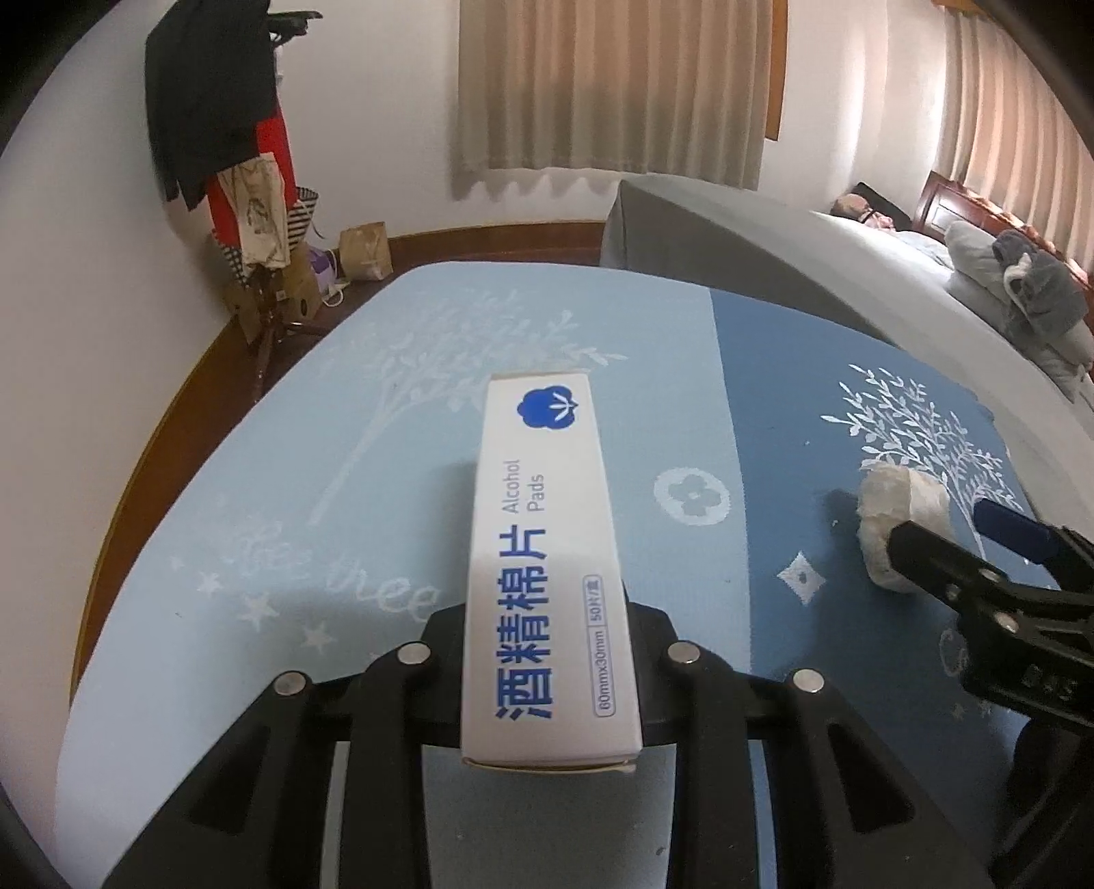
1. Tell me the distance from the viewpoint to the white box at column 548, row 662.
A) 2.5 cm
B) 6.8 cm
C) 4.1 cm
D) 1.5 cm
B) 6.8 cm
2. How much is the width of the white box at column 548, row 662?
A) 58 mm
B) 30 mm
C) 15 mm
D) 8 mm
B) 30 mm
